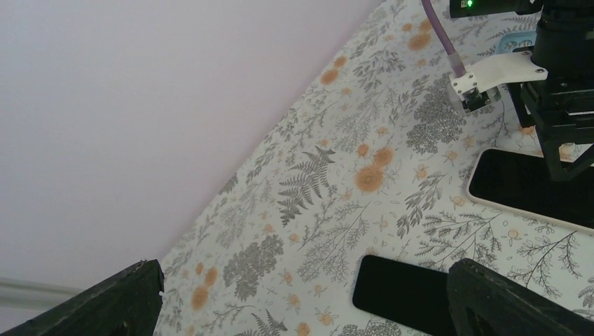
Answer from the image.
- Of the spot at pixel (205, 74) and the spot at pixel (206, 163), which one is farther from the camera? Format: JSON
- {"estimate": "spot at pixel (206, 163)"}
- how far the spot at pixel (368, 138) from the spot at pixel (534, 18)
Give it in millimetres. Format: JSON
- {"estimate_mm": 299}
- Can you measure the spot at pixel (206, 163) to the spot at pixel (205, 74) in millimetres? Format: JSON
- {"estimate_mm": 177}
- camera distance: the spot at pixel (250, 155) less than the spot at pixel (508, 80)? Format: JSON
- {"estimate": false}
